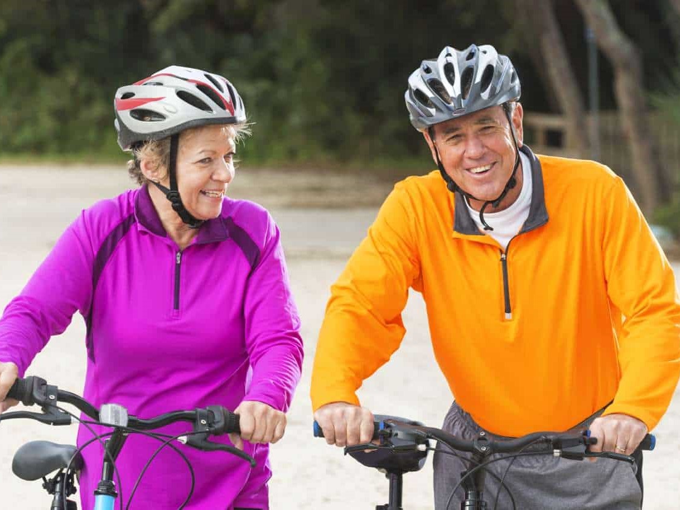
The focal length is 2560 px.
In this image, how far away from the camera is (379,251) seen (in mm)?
6300

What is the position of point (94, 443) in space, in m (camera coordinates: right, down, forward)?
(-0.61, 0.47, 6.37)

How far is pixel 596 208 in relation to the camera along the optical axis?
6.23 m

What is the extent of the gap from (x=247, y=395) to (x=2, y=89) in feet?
200

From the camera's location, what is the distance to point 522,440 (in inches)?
215

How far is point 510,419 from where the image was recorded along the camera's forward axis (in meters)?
6.33

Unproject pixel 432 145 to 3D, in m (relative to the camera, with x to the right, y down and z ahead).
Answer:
(0.23, -0.28, 6.47)

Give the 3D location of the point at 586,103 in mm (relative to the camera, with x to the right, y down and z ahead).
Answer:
(5482, -3373, 57037)

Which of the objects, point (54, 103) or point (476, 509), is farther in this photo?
point (54, 103)

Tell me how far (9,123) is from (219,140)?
194ft

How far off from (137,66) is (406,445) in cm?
6302

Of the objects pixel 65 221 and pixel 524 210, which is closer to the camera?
pixel 524 210

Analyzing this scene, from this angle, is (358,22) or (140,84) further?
(358,22)

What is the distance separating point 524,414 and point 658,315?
0.46 metres

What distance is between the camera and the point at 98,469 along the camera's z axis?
6.30 meters

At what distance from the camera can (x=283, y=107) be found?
212 ft

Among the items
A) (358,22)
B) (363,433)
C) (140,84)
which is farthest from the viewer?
(358,22)

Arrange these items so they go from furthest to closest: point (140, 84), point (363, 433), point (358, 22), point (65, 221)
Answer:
1. point (358, 22)
2. point (65, 221)
3. point (140, 84)
4. point (363, 433)

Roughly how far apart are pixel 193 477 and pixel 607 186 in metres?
1.29

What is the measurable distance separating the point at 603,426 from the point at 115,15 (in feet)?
206

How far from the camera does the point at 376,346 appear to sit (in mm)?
6253

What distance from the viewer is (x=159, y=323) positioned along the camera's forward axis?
6.30m

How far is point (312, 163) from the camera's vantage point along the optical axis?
199ft
